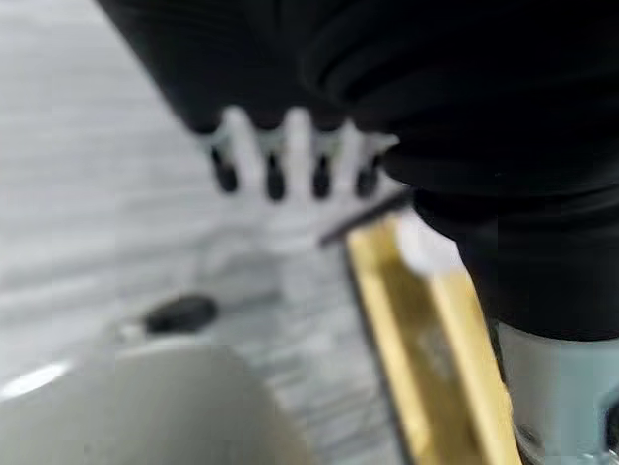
Point [468, 350] from point [54, 358], distance? Measure in centimetres. Answer: From point [468, 350] to point [54, 358] it is 62.6 cm.
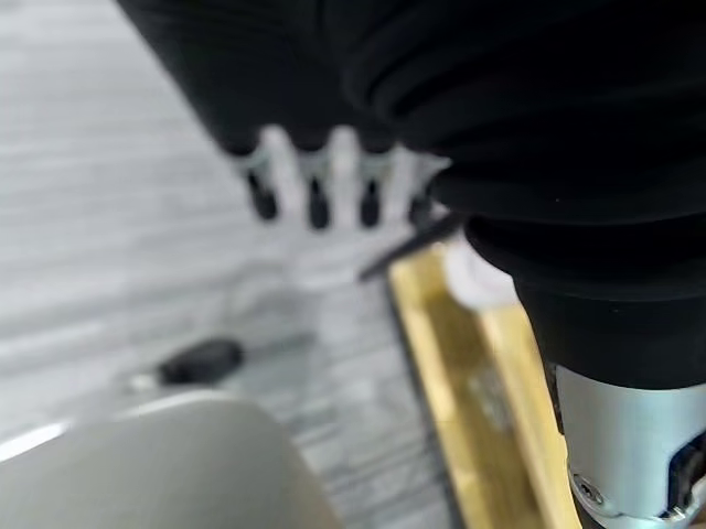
Point [581, 366] from point [286, 378], distance? Measure in centimetres. Answer: From point [581, 366] to point [286, 378] it is 54.8 cm.
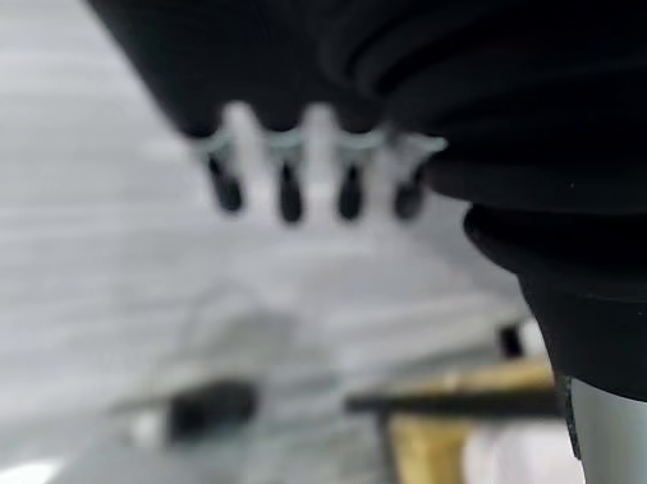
Point [168, 445] from point [292, 413], distance? Measure in centimetres. Answer: From point [168, 445] to point [292, 413] it is 16.4 cm.
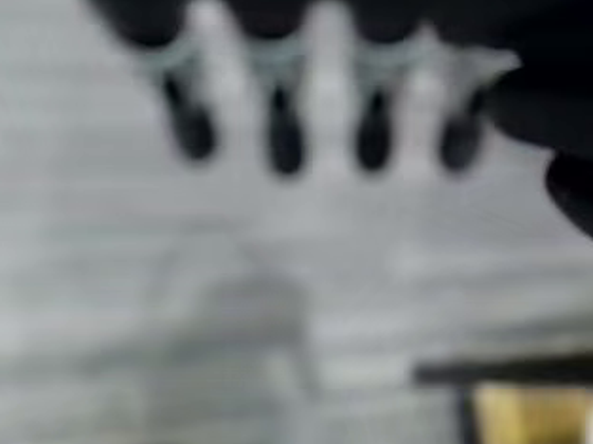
Point [80, 369] from point [431, 251], distance? Measure in centimetres. Answer: From point [80, 369] to point [431, 251] it is 38.7 cm.
